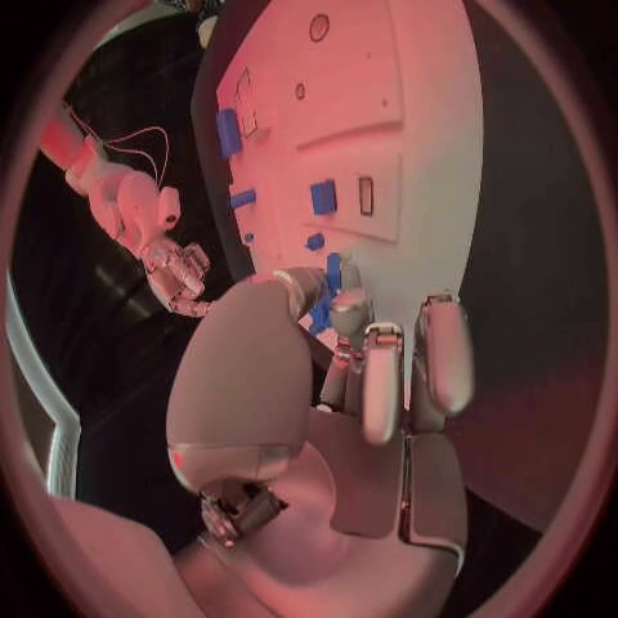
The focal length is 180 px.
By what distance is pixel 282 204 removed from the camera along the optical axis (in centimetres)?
20.9

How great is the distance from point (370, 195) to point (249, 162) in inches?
8.44

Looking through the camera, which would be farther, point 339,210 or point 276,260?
point 276,260

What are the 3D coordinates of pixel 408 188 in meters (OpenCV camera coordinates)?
(0.066, -0.065, 0.096)

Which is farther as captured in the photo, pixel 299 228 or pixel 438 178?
pixel 299 228

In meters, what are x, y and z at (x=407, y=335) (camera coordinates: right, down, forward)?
(0.090, 0.020, 0.148)

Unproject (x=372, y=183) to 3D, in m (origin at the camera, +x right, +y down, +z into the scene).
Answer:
(0.045, -0.073, 0.110)

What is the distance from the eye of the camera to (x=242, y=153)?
9.11 inches

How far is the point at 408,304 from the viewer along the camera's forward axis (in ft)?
0.442

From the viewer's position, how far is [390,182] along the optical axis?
101mm

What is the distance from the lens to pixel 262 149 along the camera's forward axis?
0.630 feet

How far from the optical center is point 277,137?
162mm

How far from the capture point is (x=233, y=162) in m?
0.265

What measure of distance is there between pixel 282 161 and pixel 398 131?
0.447 feet

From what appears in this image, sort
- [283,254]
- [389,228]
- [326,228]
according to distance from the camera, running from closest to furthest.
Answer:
[389,228] < [326,228] < [283,254]

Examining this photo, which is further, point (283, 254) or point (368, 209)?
point (283, 254)

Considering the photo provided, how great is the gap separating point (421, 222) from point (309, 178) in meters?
0.110

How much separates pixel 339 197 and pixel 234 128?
21.1 cm

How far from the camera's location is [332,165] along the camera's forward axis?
0.128 metres

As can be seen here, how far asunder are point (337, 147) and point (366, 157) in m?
0.029

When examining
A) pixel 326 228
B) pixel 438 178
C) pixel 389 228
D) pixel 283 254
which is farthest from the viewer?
pixel 283 254

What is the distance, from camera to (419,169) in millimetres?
85

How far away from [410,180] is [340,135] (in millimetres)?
63
